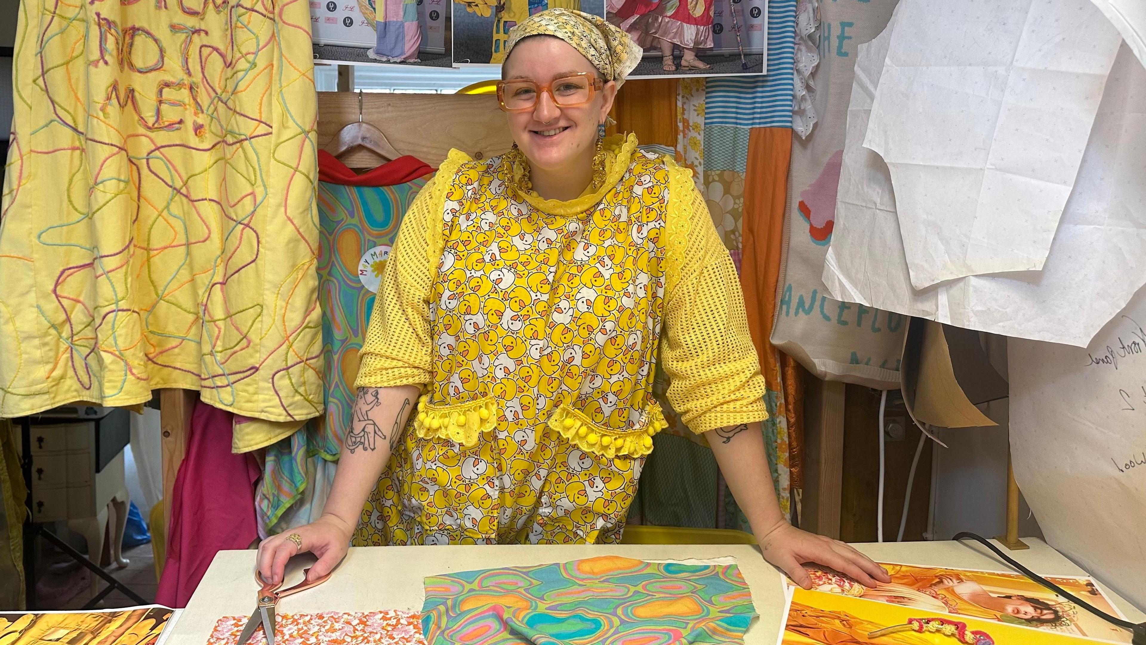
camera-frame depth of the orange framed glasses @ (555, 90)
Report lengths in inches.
62.0 inches or so.
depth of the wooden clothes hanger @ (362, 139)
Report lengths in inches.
77.7 inches or so.
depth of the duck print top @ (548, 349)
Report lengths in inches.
65.6 inches or so.
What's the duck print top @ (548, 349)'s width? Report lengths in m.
I'd estimate 0.496 metres.
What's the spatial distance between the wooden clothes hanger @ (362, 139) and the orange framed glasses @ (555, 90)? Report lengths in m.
Just about 0.508 metres.
